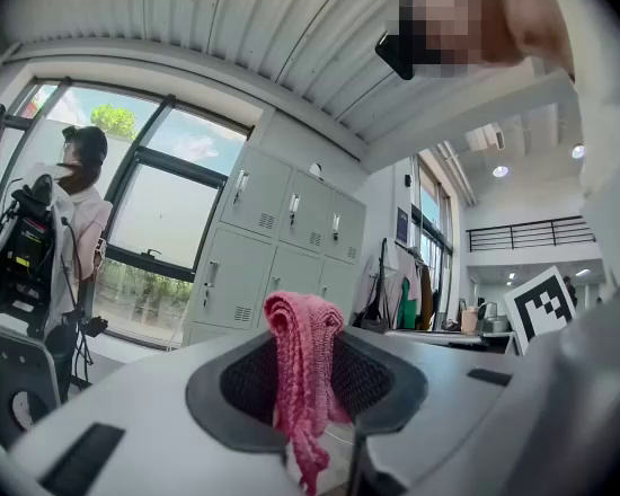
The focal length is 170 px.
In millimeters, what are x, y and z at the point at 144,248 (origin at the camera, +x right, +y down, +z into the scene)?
(-1271, 11, 989)

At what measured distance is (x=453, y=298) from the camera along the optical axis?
4.501m

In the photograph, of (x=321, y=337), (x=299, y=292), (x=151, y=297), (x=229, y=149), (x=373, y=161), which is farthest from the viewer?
(x=373, y=161)

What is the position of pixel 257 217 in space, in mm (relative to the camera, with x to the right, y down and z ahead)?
(-251, -149, 785)

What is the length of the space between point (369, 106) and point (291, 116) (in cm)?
78.3

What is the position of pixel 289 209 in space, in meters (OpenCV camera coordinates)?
(-0.109, -0.206, 0.879)

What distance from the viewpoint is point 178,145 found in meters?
1.153

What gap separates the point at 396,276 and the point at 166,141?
8.448 feet

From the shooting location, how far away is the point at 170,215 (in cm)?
109.6

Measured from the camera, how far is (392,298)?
1.602 metres

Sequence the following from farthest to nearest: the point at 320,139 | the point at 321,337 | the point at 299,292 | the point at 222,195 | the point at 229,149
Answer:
the point at 320,139
the point at 229,149
the point at 299,292
the point at 222,195
the point at 321,337

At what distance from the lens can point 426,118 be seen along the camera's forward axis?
1166 mm

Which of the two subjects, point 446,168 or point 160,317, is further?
point 446,168

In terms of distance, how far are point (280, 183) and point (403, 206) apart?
226.2cm

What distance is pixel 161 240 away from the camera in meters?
1.058

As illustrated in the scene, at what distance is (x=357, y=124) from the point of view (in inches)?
62.98

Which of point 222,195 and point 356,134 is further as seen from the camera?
point 356,134

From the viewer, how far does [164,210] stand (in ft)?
3.497

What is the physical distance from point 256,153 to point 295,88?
1163 mm

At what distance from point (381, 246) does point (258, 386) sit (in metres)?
1.887

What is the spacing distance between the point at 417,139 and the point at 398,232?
1288 millimetres

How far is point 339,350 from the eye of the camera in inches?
3.19
